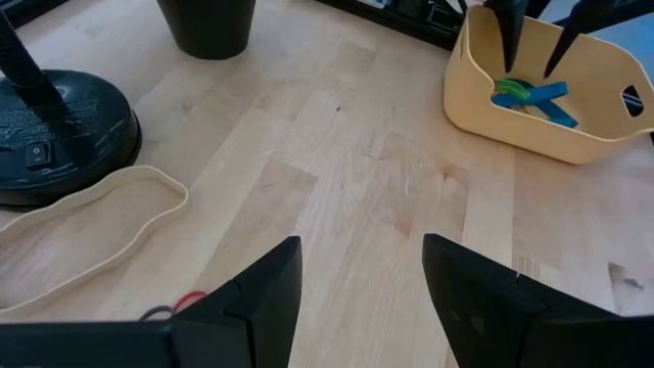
From the dark pot located at (209, 24), is the gripper toward the right or left edge of the image?
right
Which side is the yellow bin located at (598, 67) on compared to the dark pot located at (209, 24) in the image, right or left?
right
Will moving the gripper forward by 5 inches overshoot the yellow bin located at (598, 67) at the fingertips?
no
Determine whether a 5.7 inches forward translation of the gripper moves the fingertips beyond the point level with the dark pot located at (209, 24).
no
